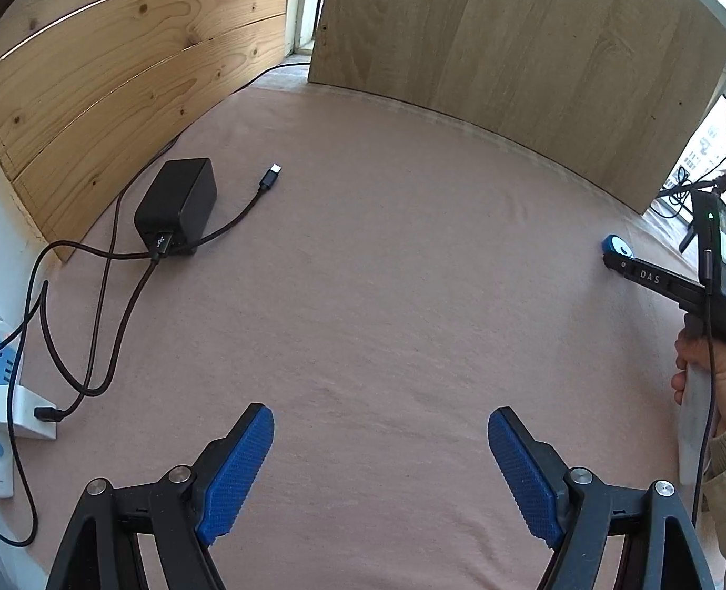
1. distance from camera to the spot at x=239, y=358?
A: 34.1 centimeters B: 17.0 centimeters
B
2. What depth would a depth sensor at the camera report for the spot at x=413, y=495?
A: 2.1 centimeters B: 14.4 centimeters C: 4.0 centimeters D: 7.6 centimeters
B
3. What's the distance from my viewpoint to the spot at x=298, y=55?
A: 42.6 centimeters B: 29.5 centimeters
A
4. Of the spot at x=185, y=108 and the spot at x=463, y=332, which has the smaller depth?
A: the spot at x=185, y=108 B: the spot at x=463, y=332
B
5. Determine whether the spot at x=532, y=555 is located at a distance greater than 5 centimeters from the camera.
A: No B: Yes
B
